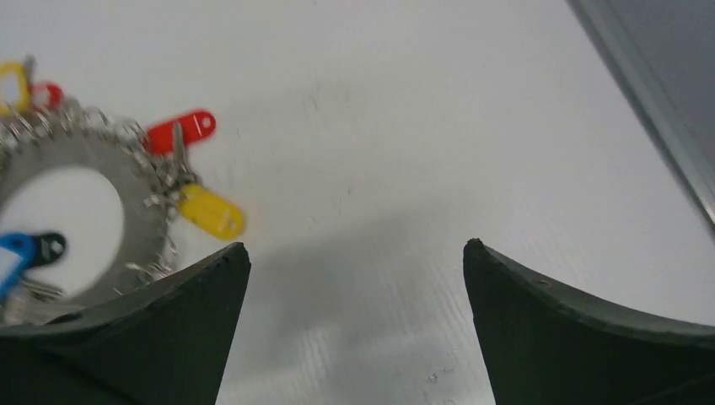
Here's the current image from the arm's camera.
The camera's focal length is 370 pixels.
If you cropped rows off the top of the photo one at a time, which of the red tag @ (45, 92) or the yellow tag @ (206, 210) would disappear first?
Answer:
The red tag
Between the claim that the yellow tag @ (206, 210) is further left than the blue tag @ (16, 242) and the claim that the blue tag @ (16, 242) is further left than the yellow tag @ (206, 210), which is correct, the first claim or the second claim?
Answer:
The second claim
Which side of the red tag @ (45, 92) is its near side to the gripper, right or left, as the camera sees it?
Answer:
Right
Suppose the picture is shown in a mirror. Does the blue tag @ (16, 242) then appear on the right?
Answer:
Yes
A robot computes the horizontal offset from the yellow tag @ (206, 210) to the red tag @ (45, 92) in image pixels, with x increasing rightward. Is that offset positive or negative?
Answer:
Negative
